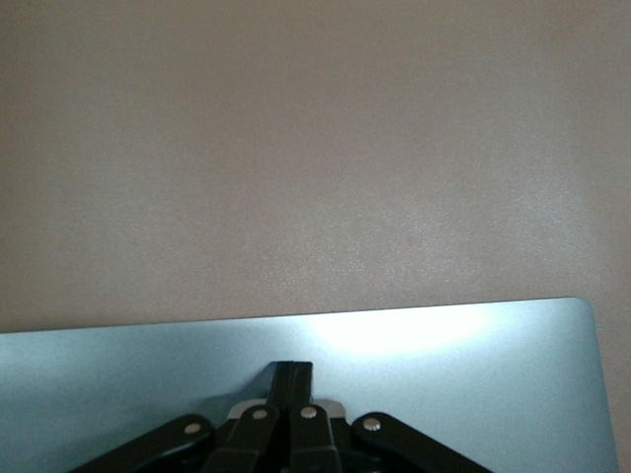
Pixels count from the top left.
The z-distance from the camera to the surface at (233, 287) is 6.8 in.
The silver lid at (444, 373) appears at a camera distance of 7.0 in.
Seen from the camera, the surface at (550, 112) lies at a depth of 8.6 in.
